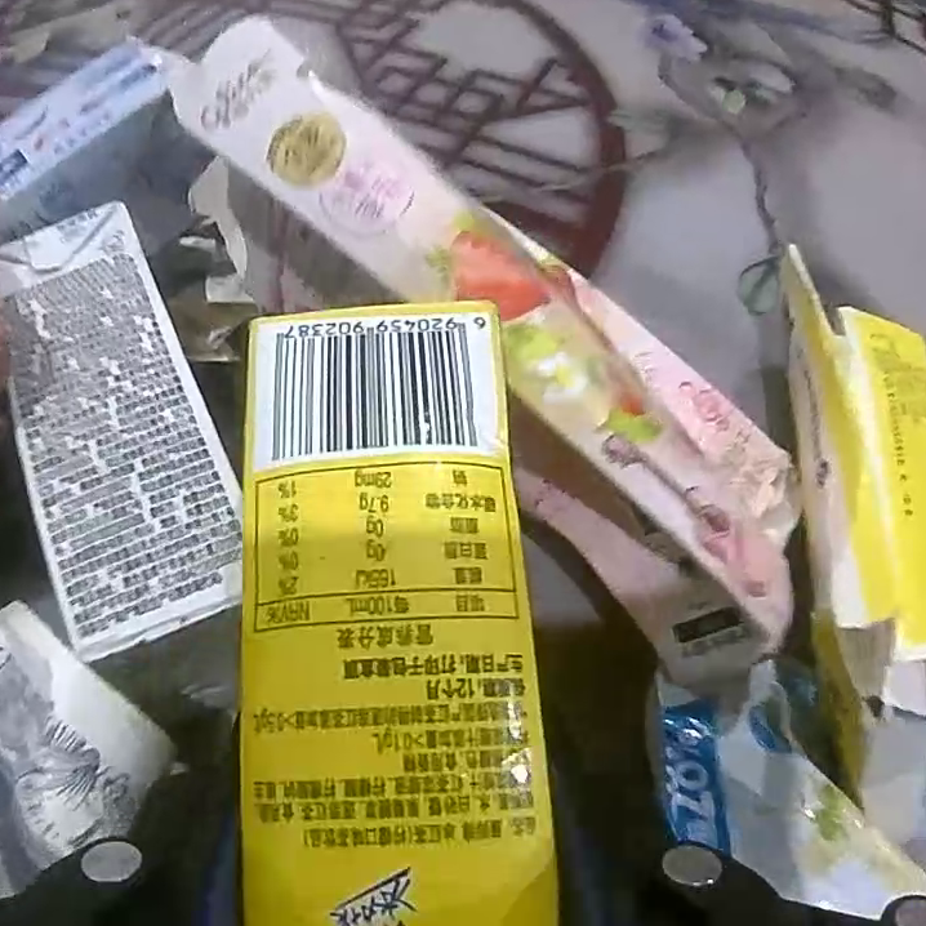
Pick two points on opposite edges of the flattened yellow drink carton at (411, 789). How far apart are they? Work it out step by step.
Physical size ≈ 3.6 cm
Endpoints: (239, 800), (549, 781)
Size in the image = √((549 - 239)² + (800 - 781)²) = 311 px
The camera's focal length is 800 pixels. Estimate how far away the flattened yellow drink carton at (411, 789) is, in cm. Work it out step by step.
Distance = focal length × physical size / size in the image = 800 × 3.6 / 311 = 9.3 cm
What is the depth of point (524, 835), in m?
0.084
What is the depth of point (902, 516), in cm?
14.6
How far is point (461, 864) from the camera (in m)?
0.083
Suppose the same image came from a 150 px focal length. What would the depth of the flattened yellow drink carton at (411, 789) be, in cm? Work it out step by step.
Distance = focal length × physical size / size in the image = 150 × 3.6 / 311 = 1.7 cm
